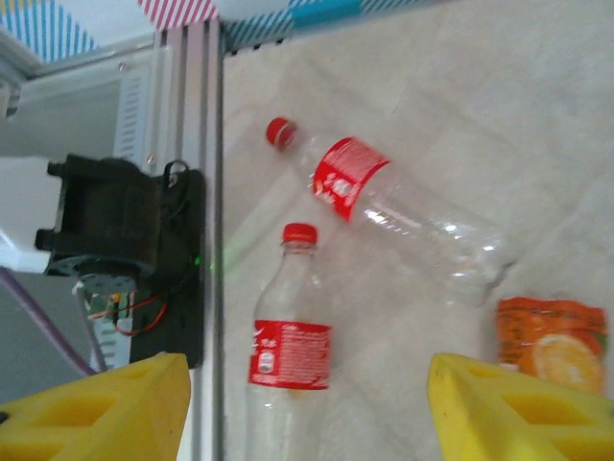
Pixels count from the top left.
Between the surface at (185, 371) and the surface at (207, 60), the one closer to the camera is the surface at (185, 371).
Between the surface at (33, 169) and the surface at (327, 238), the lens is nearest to the surface at (33, 169).
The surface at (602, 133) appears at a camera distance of 320mm.
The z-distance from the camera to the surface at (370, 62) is 397mm.
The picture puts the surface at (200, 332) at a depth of 337mm.
